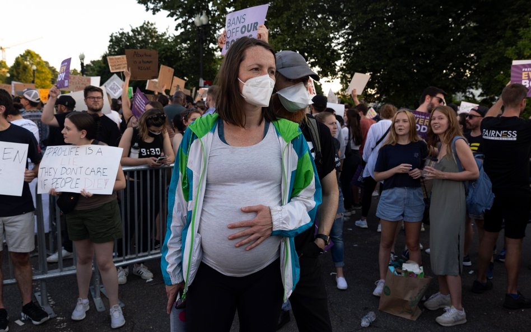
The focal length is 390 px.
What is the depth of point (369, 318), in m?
3.69
